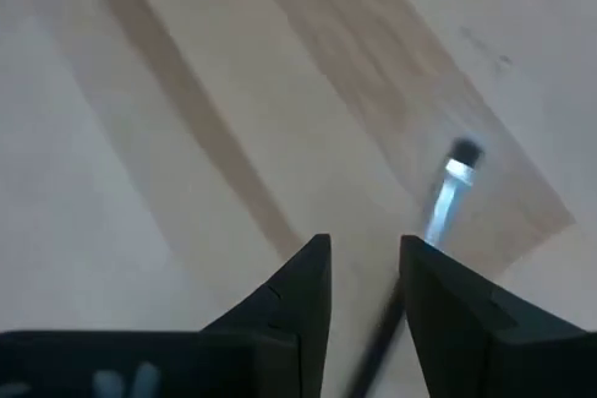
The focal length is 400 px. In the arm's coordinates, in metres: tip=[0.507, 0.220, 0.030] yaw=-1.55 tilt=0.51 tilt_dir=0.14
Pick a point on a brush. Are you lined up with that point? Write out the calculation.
Brush: at (449, 190)
Where the gripper would land: (363, 244)
Offset right in the picture ≈ 0.031 m
Offset up in the picture ≈ 0.019 m
Picture right, in the arm's axes = (cos(yaw), sin(yaw)) = (cos(-1.55), sin(-1.55)) = (0.021, -1.000)
Picture up, in the arm's axes = (-sin(yaw), cos(yaw)) = (1.000, 0.021)
Move = offset right * picture right + offset up * picture up = 0.031 * (0.021, -1.000) + 0.019 * (1.000, 0.021) = (0.020, -0.031) m
Goal = tip + move = (0.507, 0.220) + (0.020, -0.031) = (0.527, 0.189) m
Length of the move = sqrt(0.020^2 + (-0.031)^2) = 0.037 m
Lined up (within 0.02 m)? 0.037 >= 0.02, so no
